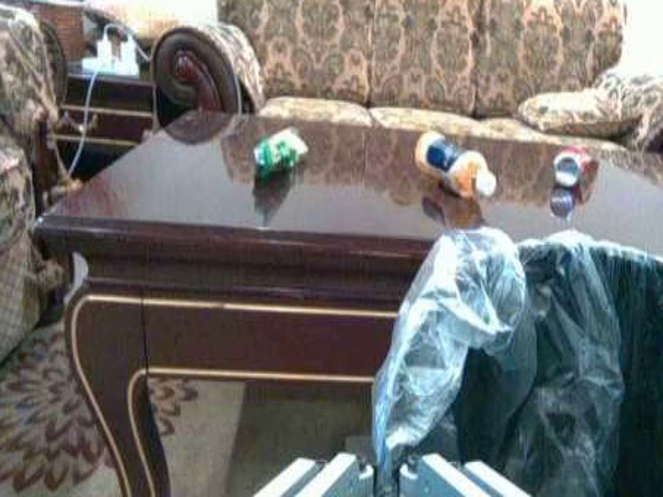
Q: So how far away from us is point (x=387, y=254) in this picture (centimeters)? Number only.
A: 70.1
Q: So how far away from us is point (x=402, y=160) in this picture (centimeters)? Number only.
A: 109.3
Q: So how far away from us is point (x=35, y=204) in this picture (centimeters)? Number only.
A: 137.6
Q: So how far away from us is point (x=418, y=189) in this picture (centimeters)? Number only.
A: 90.7
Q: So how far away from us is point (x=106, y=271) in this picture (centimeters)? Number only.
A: 73.1
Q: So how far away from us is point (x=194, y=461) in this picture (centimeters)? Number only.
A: 109.7
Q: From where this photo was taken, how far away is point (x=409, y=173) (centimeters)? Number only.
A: 99.8
